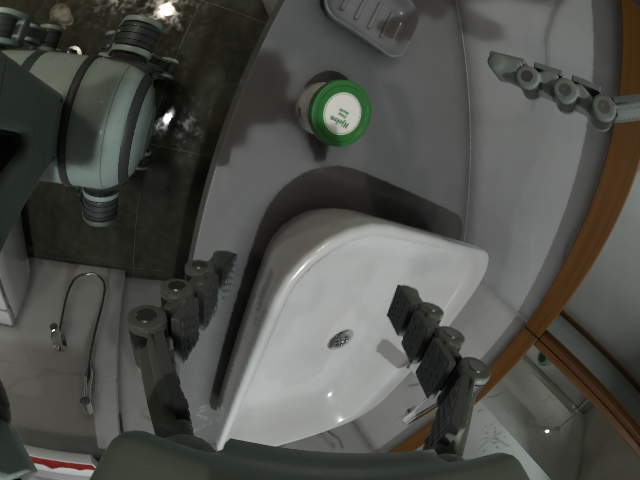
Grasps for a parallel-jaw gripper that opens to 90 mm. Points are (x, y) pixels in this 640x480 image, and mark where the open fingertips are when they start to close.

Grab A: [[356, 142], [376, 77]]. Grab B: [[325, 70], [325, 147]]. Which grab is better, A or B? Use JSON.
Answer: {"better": "B", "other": "slips"}

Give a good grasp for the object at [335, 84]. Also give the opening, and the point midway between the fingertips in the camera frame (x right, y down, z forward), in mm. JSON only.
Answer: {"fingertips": [[317, 148], [337, 71]], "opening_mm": 90, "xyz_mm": [8, -140, 264]}

